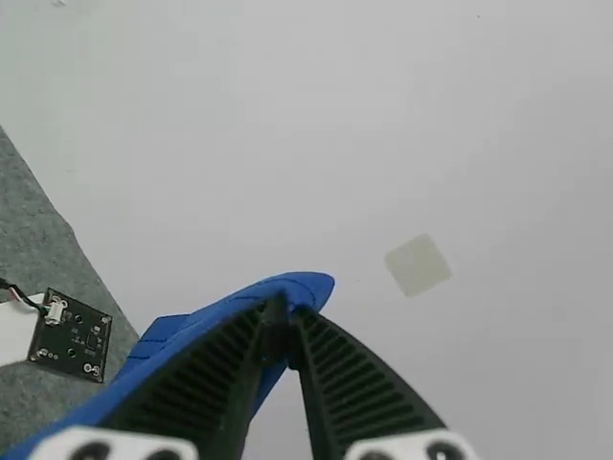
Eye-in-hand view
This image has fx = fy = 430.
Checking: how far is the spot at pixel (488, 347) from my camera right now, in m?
0.462 m
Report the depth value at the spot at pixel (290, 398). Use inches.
21.2 in
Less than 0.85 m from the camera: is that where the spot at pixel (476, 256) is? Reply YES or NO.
YES
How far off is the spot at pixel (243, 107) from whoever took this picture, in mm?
546 mm
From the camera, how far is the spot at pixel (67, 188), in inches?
23.8 in
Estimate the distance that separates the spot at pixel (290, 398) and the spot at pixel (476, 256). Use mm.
282 mm
